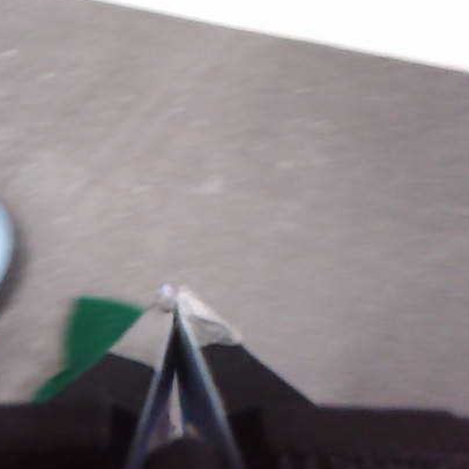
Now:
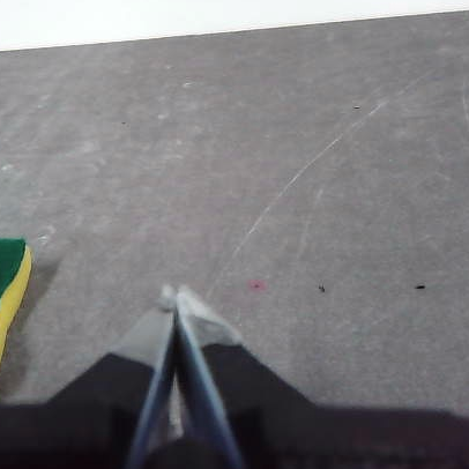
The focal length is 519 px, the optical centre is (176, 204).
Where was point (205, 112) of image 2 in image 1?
[331, 174]
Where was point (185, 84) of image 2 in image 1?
[318, 125]
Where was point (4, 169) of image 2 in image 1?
[141, 190]
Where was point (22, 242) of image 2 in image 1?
hidden
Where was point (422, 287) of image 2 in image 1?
out of view
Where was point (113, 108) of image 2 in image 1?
[246, 137]
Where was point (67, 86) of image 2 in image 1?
[205, 88]
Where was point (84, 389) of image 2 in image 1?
on the gripper
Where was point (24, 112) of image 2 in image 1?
[163, 115]
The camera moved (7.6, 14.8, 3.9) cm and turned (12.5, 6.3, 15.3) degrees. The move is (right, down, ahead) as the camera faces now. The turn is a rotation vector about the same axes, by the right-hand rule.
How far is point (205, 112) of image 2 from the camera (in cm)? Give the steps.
Match in image 1: (331, 174)
Lens distortion: small
With the camera's turn undone = (331, 174) rotated by (-12.5, -6.3, -15.3) degrees = (273, 254)
Disparity in y = 254 - 112 = 142 px
Pixels from centre = 254 - 204 = 50 px
Depth = (focal length * move down - pixels from centre * move ahead) / disparity = (519 * 14.8 - 50 * 3.9) / 142 = (7681.2 - 195) / 142 = 7486.2 / 142 = 52.7 cm
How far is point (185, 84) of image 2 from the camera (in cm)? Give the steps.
Match in image 1: (318, 125)
Lens distortion: small
With the camera's turn undone = (318, 125) rotated by (-12.5, -6.3, -15.3) degrees = (247, 212)
Disparity in y = 212 - 84 = 128 px
Pixels from centre = 212 - 204 = 8 px
Depth = (focal length * move down - pixels from centre * move ahead) / disparity = (519 * 14.8 - 8 * 3.9) / 128 = (7681.2 - 31.2) / 128 = 7650 / 128 = 59.8 cm
